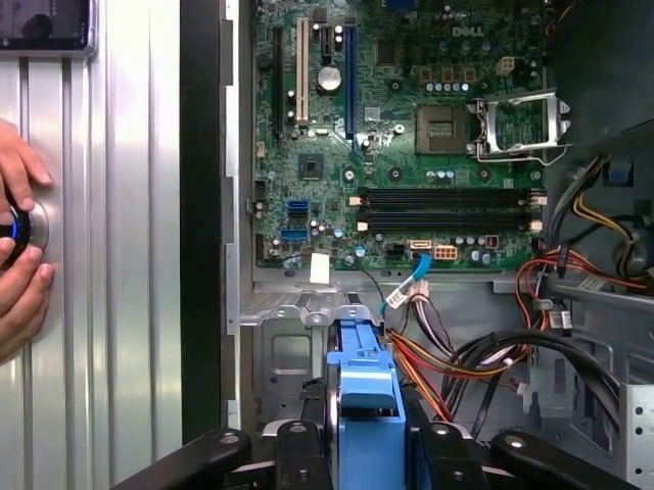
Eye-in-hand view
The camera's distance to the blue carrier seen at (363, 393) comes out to 0.126 m.
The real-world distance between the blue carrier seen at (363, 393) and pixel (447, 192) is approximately 0.248 m.
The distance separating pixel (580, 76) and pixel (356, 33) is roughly 0.178 m.
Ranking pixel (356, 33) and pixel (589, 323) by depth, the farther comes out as pixel (356, 33).
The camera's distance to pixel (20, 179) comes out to 0.334 m.
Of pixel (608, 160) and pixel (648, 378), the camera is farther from pixel (608, 160).
